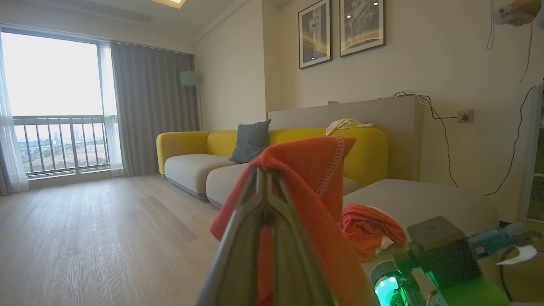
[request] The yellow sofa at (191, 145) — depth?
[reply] The yellow sofa at (191, 145) is at a depth of 2781 mm.
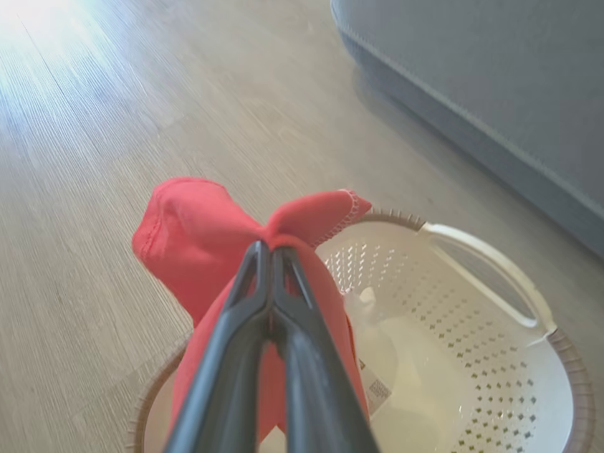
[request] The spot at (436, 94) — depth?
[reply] The spot at (436, 94) is at a depth of 394 mm.
